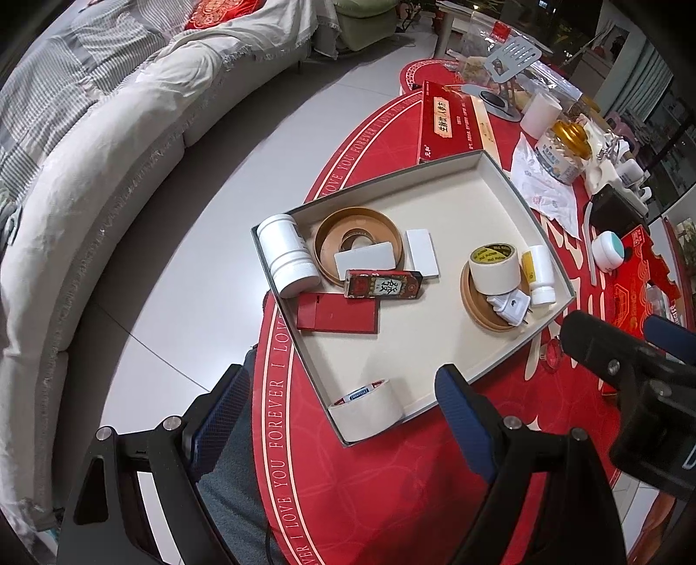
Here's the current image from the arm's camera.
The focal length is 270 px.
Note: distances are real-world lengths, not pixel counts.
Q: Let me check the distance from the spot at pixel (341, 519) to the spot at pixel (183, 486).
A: It's about 21.8 centimeters.
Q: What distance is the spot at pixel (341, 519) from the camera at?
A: I'd estimate 18.6 centimeters.
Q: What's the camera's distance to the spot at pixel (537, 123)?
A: 34.2 centimeters, roughly.
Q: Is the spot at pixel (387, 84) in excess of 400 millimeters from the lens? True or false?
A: True.
